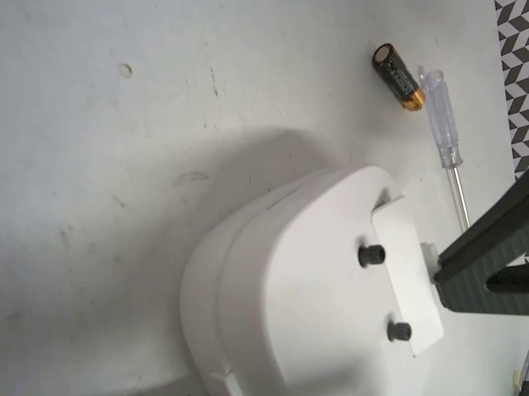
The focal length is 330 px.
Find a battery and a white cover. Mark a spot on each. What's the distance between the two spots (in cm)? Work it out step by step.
Battery: pixel (398, 83), depth ≈ 21.4 cm
White cover: pixel (408, 286), depth ≈ 12.7 cm
Gap in the image plane ≈ 11.1 cm
Depth gap = 21.4 - 12.7 = 8.7 cm
Distance = sqrt(gap in the image plane^2 + depth gap^2) = sqrt(11.1^2 + 8.7^2) = 14.1 cm
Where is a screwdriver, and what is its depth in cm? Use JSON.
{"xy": [441, 123], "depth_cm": 27.3}
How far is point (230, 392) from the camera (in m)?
0.092
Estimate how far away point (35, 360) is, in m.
0.073
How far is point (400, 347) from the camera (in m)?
0.124
